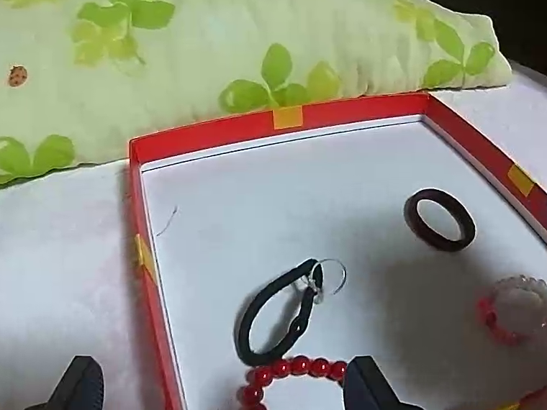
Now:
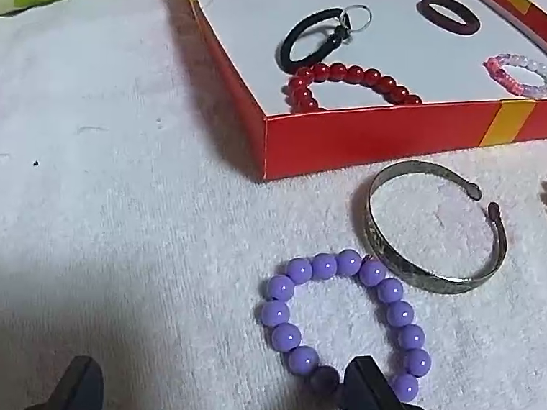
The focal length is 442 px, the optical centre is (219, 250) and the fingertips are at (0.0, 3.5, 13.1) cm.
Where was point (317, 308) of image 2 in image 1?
out of view
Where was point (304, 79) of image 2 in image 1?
[260, 386]
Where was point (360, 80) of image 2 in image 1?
[325, 373]
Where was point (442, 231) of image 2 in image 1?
out of view
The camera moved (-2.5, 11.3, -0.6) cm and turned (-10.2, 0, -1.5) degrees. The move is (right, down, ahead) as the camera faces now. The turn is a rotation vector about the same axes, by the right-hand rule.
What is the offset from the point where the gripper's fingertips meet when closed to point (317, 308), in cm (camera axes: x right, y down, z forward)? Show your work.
Same point in image 1: out of view, so can't triangulate
Depth by eye ≈ 15.1 cm
Right of the camera = (x - centre x) * depth / focal length = (317 - 219) * 15.1 / 442 = 3.3 cm
Down from the camera = (y - centre y) * depth / focal length = (308 - 250) * 15.1 / 442 = 2.0 cm
From the fingertips = (right, down, depth) - fingertips = (3.3, 2.0, 15.1) - (0.0, 3.5, 13.1) = (3.3, -1.5, 2.0) cm
Would the fingertips close on that exact spot? no
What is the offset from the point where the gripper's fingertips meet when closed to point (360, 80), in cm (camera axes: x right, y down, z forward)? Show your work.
Same point in image 1: (325, 373)
Lens distortion: too large to triangulate
Depth by eye ≈ 21.0 cm
Right of the camera ≈ 7.3 cm
Down from the camera ≈ -8.9 cm
From the fingertips = (right, down, depth) - fingertips = (7.3, -8.9, 21.0) - (0.0, 3.5, 13.1) = (7.3, -12.4, 7.9) cm
Would the fingertips close on that exact spot? no
